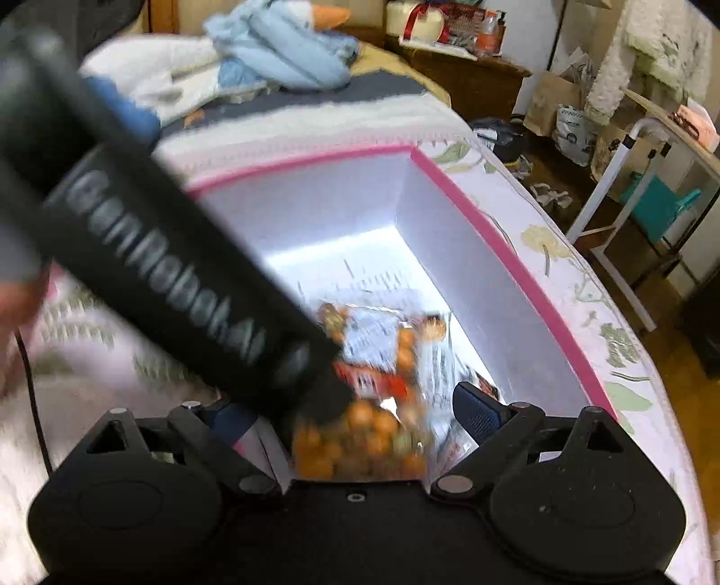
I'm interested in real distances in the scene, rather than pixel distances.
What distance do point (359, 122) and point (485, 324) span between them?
47.7 cm

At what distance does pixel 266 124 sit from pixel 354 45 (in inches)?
14.94

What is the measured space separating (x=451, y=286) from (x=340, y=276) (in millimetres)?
109

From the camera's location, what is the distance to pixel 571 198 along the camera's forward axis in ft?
3.743

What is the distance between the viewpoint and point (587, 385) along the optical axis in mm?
181

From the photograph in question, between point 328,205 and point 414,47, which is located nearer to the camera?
point 328,205

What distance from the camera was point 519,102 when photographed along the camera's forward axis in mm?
1268

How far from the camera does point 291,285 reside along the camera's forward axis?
327mm

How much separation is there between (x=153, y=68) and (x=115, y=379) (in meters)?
0.745

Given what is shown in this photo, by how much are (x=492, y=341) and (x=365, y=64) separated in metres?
0.823

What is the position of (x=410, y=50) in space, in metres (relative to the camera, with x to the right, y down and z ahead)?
(0.156, -0.748, 0.734)

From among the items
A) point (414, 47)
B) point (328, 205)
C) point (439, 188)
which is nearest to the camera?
point (439, 188)

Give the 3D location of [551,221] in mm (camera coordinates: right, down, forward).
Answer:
(310, -144, 453)

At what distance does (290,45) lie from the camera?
54.1 centimetres

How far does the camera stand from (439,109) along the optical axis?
2.026ft

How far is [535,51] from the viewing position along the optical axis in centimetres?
103.4

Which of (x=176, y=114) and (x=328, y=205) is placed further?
(x=176, y=114)

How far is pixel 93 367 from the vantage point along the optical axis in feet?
0.817

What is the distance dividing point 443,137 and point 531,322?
0.480 m

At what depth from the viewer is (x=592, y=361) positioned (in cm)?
30.3

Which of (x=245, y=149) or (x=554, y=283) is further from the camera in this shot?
(x=245, y=149)

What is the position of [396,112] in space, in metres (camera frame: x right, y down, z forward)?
(0.083, -0.408, 0.594)

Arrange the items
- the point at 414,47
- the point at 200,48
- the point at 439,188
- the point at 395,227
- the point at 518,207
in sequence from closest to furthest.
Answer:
the point at 439,188, the point at 395,227, the point at 518,207, the point at 200,48, the point at 414,47
